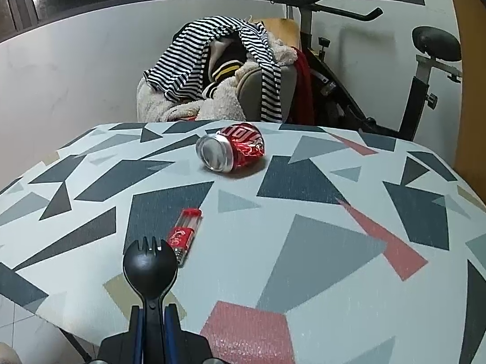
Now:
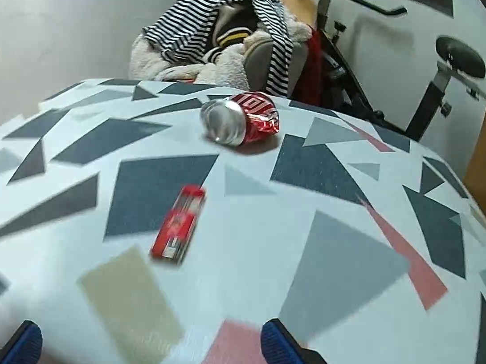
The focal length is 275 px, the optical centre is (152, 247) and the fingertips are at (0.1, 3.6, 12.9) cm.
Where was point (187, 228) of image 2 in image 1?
[186, 239]
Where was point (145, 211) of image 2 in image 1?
[154, 231]
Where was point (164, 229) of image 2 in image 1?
[168, 242]
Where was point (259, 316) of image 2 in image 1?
[244, 297]
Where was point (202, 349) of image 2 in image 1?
[198, 326]
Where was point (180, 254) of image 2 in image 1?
[181, 258]
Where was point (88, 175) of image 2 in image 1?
[107, 208]
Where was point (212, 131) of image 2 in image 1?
[207, 162]
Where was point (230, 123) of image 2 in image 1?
[220, 153]
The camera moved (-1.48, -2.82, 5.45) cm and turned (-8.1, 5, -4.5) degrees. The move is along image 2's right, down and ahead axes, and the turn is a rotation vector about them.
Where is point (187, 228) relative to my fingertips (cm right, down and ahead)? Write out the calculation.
In image 1: (186, 239)
Lens distortion: small
Without the rotation = (186, 239) rotated by (8.1, -5, 4.5) degrees = (164, 202)
Parallax in y = 202 − 228 = -26 px
Pixels from centre = 202 − 247 = -45 px
Depth = (focal length × move down − pixels from centre × move ahead) / parallax = (275 × (-2.82) − (-45) × 5.45) / (-26) = (-775.5 − (-245.25)) / (-26) = -530.25 / (-26) = 20.4 cm
Right of the camera = (x − centre x) × depth / focal length = (187 − 152) × 20.4 / 275 = 2.6 cm
Down from the camera = (y − centre y) × depth / focal length = (228 − 247) × 20.4 / 275 = -1.4 cm
Offset = (right, down, depth) − fingertips = (2.6, -1.4, 20.4) − (0.1, 3.6, 12.9) = (2.5, -5.0, 7.5) cm
Is that point where the fingertips would close? no
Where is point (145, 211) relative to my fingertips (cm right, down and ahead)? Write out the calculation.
In image 1: (154, 231)
Lens distortion: small
Without the rotation = (154, 231) rotated by (8.1, -5, 4.5) degrees = (133, 191)
Parallax in y = 191 − 211 = -20 px
Pixels from centre = 191 − 247 = -56 px
Depth = (focal length × move down − pixels from centre × move ahead) / parallax = (275 × (-2.82) − (-56) × 5.45) / (-20) = (-775.5 − (-305.2)) / (-20) = -470.3 / (-20) = 23.5 cm
Right of the camera = (x − centre x) × depth / focal length = (145 − 152) × 23.5 / 275 = -0.6 cm
Down from the camera = (y − centre y) × depth / focal length = (211 − 247) × 23.5 / 275 = -3.1 cm
Offset = (right, down, depth) − fingertips = (-0.6, -3.1, 23.5) − (0.1, 3.6, 12.9) = (-0.7, -6.7, 10.6) cm
Is that point where the fingertips would close? no
